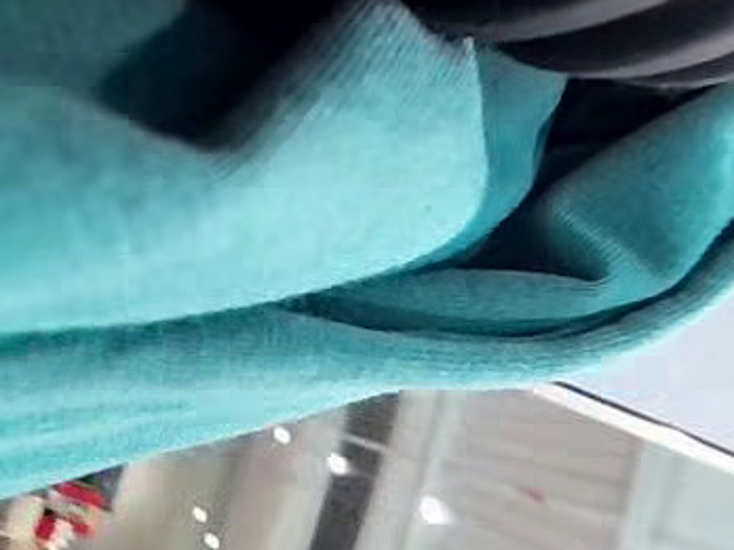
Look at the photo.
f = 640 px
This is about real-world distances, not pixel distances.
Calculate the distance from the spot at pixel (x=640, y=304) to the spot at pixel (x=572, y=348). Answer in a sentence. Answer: The 3D distance between the spot at pixel (x=640, y=304) and the spot at pixel (x=572, y=348) comes to 17 mm.
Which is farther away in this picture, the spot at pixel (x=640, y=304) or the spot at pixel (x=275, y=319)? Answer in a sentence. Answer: As for the spot at pixel (x=640, y=304) and the spot at pixel (x=275, y=319), the farther away is the spot at pixel (x=640, y=304).
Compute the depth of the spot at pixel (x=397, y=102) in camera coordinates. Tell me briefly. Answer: The depth of the spot at pixel (x=397, y=102) is 62 mm.
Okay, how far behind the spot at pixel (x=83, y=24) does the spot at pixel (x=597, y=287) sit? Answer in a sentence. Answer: With the spot at pixel (x=83, y=24) set to zero depth, the spot at pixel (x=597, y=287) sits at 34 mm.
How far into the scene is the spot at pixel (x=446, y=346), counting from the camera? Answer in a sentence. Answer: The camera's distance to the spot at pixel (x=446, y=346) comes out to 80 mm.
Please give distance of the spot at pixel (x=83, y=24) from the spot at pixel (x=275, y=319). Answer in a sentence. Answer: Between the spot at pixel (x=83, y=24) and the spot at pixel (x=275, y=319), the distance is 35 mm.
